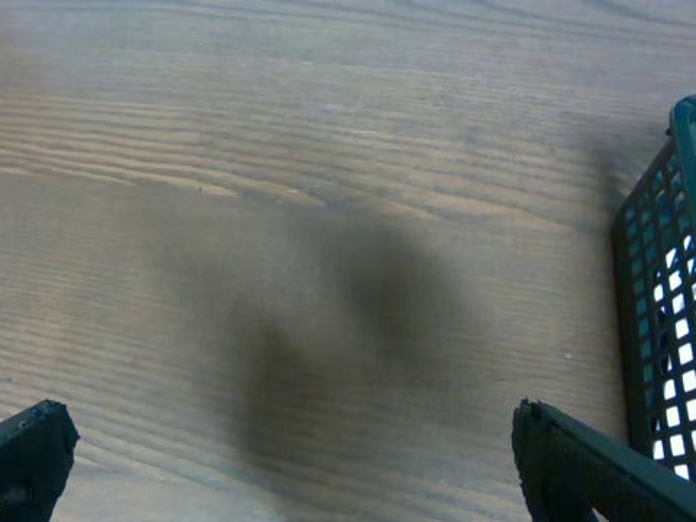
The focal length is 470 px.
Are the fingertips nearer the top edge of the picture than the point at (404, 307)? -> No.
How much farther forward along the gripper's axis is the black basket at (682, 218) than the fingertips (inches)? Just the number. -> 5.5
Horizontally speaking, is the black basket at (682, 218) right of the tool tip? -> Yes.
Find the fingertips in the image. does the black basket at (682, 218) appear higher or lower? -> Higher.
